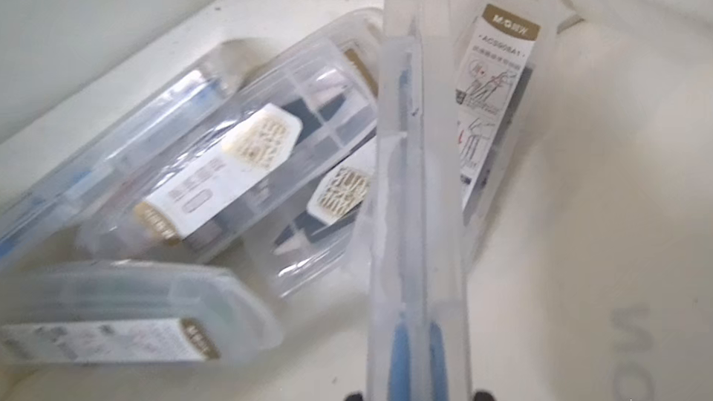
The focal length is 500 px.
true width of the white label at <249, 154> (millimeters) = 20
